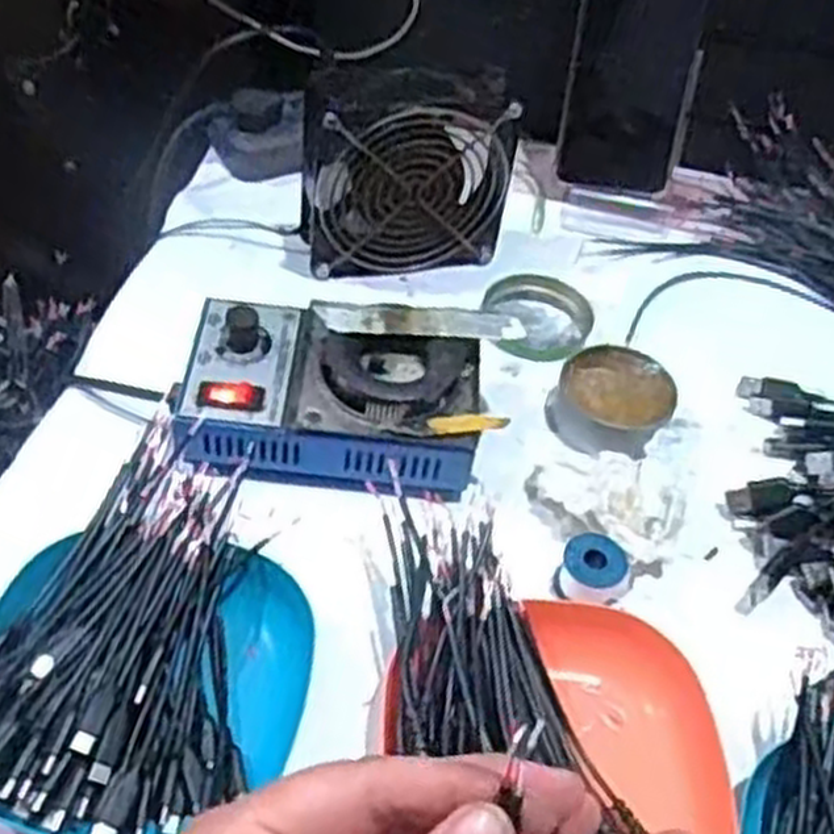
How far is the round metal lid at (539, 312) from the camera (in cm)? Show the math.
Opposite edges: (482, 309), (593, 309)
Physical span: about 6.7 cm
Apparent span = 593 - 482 = 111 px
Focal length: about 1050 px
Depth = focal length * physical span / apparent span = 1050 * 6.7 / 111 = 63.4 cm
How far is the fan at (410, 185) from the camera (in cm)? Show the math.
Opposite edges: (301, 169), (513, 168)
Physical span: about 12.7 cm
Apparent span = sqrt((513 - 301)^2 + (169 - 168)^2) = 212 px
Depth = focal length * physical span / apparent span = 1050 * 12.7 / 212 = 62.9 cm
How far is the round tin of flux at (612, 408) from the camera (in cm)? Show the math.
Opposite edges: (548, 401), (677, 401)
Physical span: about 7.1 cm
Apparent span = 677 - 548 = 129 px
Depth = focal length * physical span / apparent span = 1050 * 7.1 / 129 = 57.8 cm
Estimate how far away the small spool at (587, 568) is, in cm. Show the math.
Opposite edges: (553, 576), (631, 576)
Physical span: about 3.8 cm
Apparent span = 631 - 553 = 78 px
Depth = focal length * physical span / apparent span = 1050 * 3.8 / 78 = 51.2 cm
